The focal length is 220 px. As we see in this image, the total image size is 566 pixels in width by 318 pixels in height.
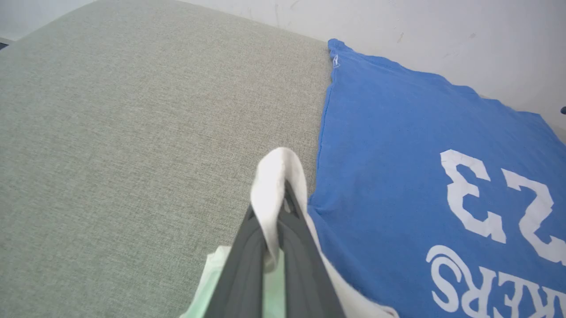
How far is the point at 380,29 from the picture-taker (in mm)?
437

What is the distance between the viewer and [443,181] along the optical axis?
0.187 m

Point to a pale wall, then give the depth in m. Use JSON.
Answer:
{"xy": [441, 26], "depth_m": 0.405}

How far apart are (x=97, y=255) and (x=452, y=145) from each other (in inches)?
12.03

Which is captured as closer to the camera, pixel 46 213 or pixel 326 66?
pixel 46 213

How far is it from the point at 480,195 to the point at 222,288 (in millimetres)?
229

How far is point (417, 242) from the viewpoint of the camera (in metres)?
0.152

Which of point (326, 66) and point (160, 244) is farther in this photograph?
point (326, 66)

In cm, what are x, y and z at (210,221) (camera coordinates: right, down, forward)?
(-4.7, 4.4, 14.3)

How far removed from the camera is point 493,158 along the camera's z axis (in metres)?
0.219

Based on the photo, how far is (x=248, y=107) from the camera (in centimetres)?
20.4

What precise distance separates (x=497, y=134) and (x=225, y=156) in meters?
0.314

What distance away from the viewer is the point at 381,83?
265 mm

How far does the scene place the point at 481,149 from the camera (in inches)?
8.78

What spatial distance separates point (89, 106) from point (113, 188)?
89 millimetres

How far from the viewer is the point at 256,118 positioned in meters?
0.197

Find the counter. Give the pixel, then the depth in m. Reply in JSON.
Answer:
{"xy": [132, 132], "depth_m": 0.171}

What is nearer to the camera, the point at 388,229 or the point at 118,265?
the point at 118,265

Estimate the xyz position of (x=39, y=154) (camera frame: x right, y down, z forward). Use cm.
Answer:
(-17.8, 0.0, 15.2)

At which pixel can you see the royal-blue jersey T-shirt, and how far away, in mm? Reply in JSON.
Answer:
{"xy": [397, 155], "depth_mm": 195}
